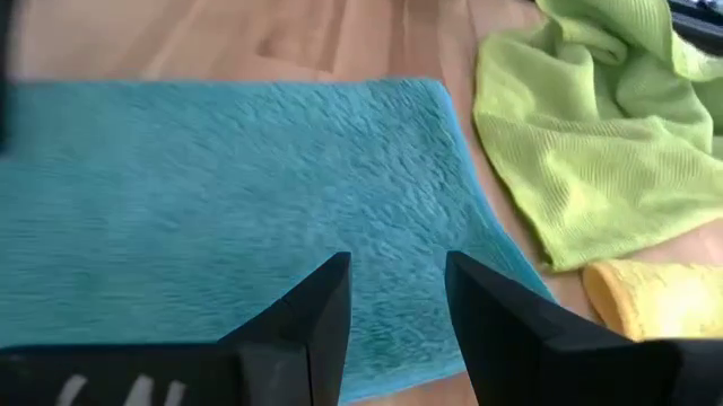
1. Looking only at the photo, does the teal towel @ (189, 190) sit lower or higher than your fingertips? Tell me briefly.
The teal towel @ (189, 190) is higher in the photo.
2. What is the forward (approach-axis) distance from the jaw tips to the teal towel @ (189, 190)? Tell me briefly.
About 1.6 inches, forward only.
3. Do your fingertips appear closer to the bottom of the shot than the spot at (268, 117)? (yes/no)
Yes.
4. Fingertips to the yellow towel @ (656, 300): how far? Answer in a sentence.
It measures 4.9 inches.
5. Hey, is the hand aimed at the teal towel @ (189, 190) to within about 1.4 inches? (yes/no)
no
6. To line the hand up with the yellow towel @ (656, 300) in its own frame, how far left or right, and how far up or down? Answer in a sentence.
Shift 4.5 inches to the right and 1.4 inches down.
